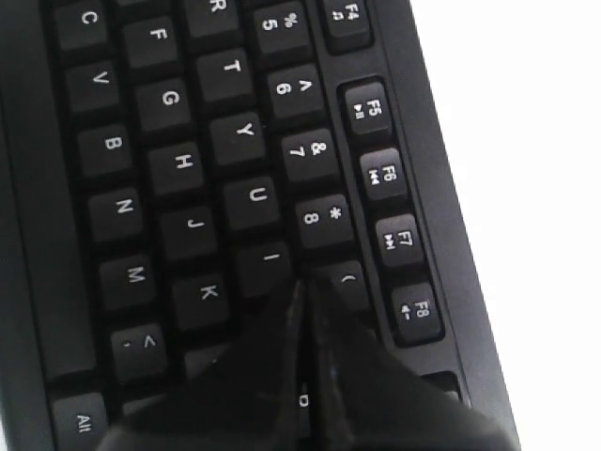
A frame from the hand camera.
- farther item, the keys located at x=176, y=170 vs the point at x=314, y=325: the keys located at x=176, y=170
